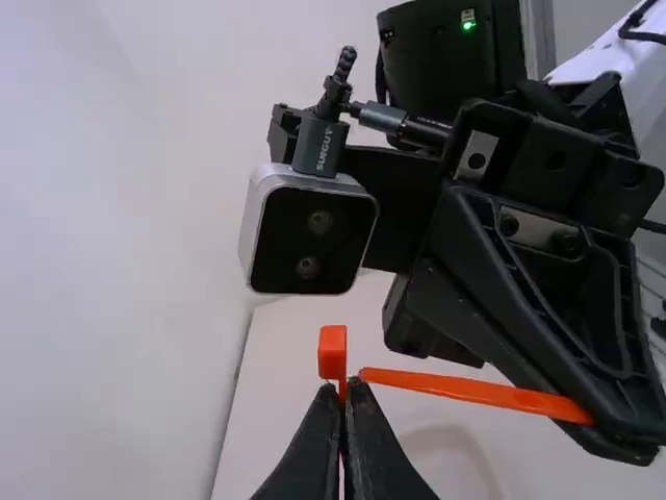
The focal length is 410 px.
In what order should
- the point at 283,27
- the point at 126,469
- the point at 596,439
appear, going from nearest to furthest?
1. the point at 596,439
2. the point at 126,469
3. the point at 283,27

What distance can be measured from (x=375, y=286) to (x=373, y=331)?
0.169 metres

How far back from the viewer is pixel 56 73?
0.601 metres

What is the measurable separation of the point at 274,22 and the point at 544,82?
0.670 meters

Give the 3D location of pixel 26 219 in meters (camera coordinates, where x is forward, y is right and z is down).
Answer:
(0.463, -0.364, -0.040)

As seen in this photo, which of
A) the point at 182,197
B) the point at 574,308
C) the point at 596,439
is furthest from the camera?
the point at 182,197

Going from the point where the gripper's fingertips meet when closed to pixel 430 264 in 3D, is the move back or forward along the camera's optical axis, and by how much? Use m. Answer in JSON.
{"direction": "forward", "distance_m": 0.042}

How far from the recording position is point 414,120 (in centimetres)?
17.4

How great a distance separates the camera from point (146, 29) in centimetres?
77.7

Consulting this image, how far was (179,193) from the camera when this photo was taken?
0.871m

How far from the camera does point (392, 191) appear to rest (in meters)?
0.157

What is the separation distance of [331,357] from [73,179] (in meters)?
0.609

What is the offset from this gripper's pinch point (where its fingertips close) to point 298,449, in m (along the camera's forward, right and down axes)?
(-0.032, -0.007, -0.004)

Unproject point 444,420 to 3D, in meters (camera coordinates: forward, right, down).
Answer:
(0.585, 0.149, 0.240)

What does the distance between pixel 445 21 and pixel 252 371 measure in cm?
76.4

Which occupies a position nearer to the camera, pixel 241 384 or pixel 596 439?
pixel 596 439

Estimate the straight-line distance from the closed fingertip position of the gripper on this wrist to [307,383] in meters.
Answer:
0.684

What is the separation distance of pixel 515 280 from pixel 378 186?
65 mm

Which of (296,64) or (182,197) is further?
(182,197)

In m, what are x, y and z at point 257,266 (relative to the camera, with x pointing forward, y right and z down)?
(0.136, -0.028, 0.004)

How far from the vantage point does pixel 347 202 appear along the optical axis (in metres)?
0.136

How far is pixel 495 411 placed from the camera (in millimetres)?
572

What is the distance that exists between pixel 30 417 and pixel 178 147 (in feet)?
2.055

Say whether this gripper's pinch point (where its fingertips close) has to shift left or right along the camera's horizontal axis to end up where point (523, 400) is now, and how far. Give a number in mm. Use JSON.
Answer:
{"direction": "right", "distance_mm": 38}

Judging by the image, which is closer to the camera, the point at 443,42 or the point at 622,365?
the point at 622,365

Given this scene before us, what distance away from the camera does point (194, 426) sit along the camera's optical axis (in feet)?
2.110

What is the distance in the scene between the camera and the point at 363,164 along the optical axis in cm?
15.1
